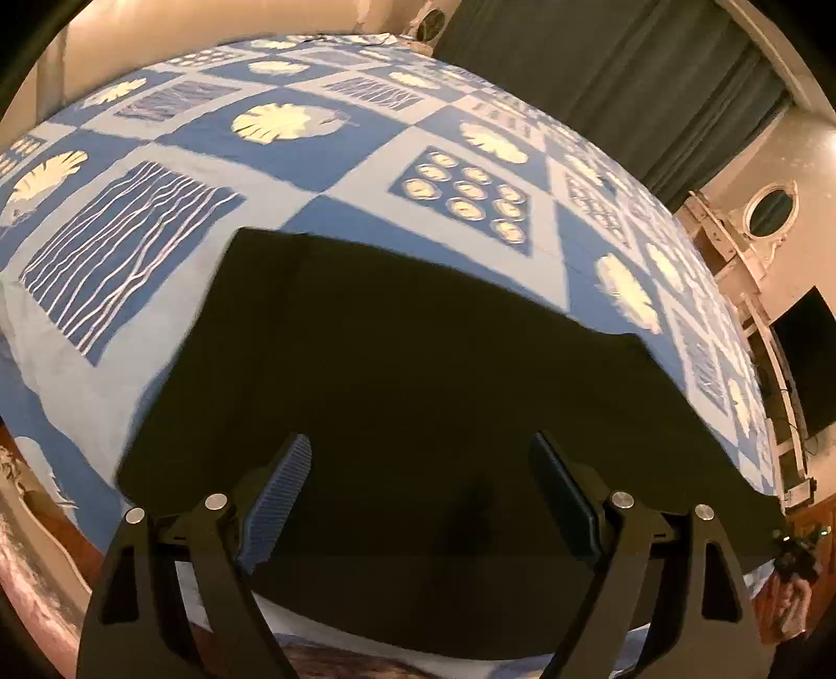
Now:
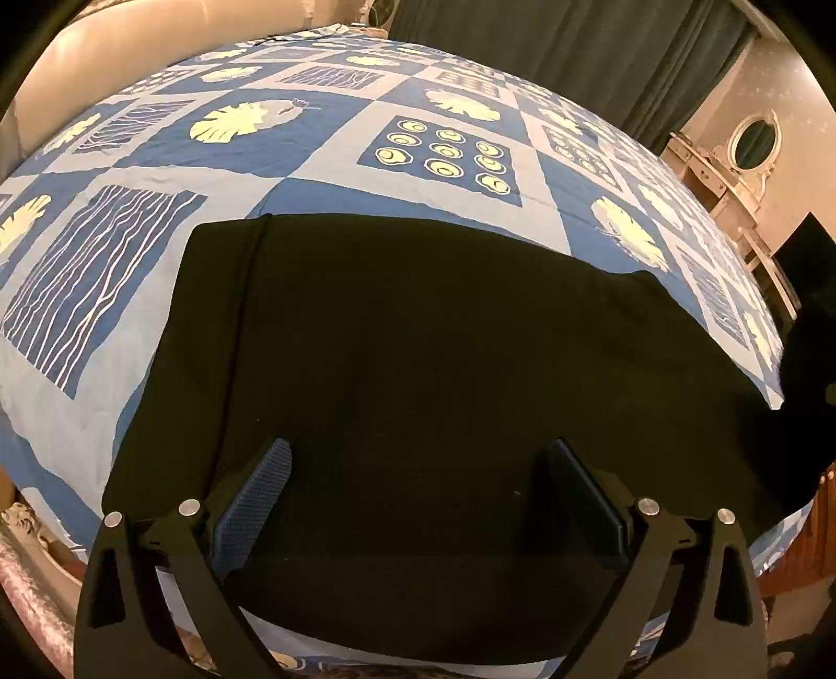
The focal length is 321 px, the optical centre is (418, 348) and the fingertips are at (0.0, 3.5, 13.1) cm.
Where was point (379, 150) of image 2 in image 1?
[408, 180]
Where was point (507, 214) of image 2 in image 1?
[516, 263]
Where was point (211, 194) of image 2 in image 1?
[250, 196]
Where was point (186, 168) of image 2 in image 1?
[226, 163]
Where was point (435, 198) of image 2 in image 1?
[453, 239]
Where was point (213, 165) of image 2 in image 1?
[252, 165]
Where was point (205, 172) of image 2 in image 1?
[244, 171]
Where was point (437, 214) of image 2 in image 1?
[452, 256]
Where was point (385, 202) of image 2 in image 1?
[407, 237]
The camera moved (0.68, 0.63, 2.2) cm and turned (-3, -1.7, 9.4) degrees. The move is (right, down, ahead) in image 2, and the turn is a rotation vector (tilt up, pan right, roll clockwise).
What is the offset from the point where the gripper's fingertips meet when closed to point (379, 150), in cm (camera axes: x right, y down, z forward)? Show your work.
Match in image 1: (408, 180)
Lens distortion: too large to triangulate
Depth by eye ≈ 24.2 cm
Right of the camera ≈ -3.5 cm
Down from the camera ≈ -17.5 cm
Offset = (right, down, depth) − fingertips = (-3.5, -17.5, 24.2) − (0.0, 3.5, 13.1) = (-3.5, -21.0, 11.1) cm
If I closed now, would that point be between the fingertips? no
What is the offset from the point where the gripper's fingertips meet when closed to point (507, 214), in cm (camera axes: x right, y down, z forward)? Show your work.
Match in image 1: (516, 263)
Lens distortion: too large to triangulate
Depth by eye ≈ 22.8 cm
Right of the camera ≈ 6.9 cm
Down from the camera ≈ -10.5 cm
Offset = (right, down, depth) − fingertips = (6.9, -10.5, 22.8) − (0.0, 3.5, 13.1) = (6.9, -14.0, 9.7) cm
If I closed now, would that point be between the fingertips? no
